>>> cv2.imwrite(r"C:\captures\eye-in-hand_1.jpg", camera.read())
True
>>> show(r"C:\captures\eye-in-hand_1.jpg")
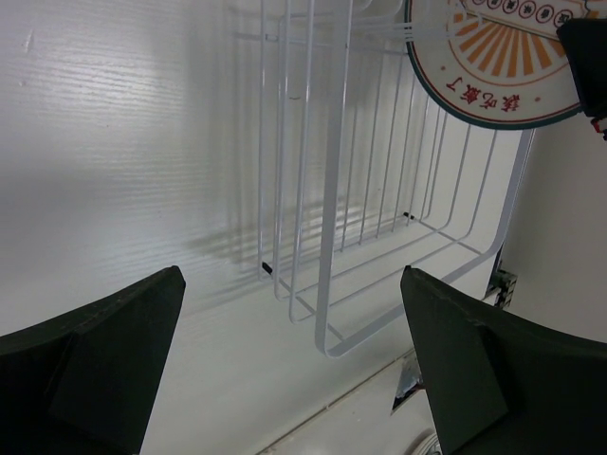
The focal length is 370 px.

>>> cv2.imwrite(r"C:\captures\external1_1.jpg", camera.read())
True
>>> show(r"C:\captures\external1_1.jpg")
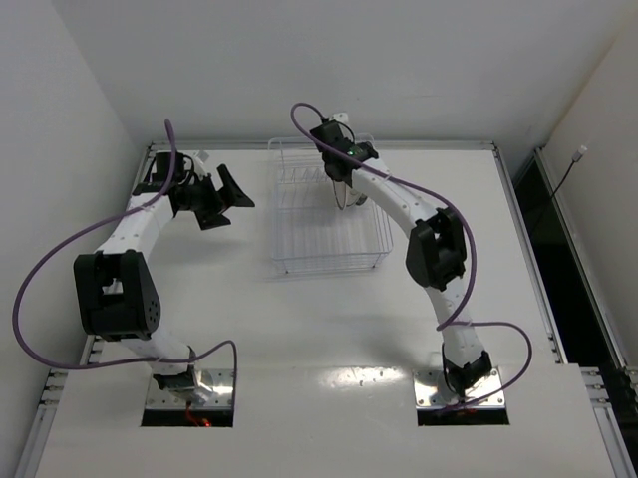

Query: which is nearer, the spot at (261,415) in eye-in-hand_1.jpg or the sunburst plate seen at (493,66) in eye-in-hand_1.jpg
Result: sunburst plate seen at (493,66) in eye-in-hand_1.jpg
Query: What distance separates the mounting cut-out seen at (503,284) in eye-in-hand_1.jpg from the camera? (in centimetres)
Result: 98
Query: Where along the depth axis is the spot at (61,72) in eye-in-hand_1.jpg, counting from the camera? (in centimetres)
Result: 20
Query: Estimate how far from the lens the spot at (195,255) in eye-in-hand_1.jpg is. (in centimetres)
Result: 29
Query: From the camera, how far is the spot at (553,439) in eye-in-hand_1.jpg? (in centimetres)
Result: 6
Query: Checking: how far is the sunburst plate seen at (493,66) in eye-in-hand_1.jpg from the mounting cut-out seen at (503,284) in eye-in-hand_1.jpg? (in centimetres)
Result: 81
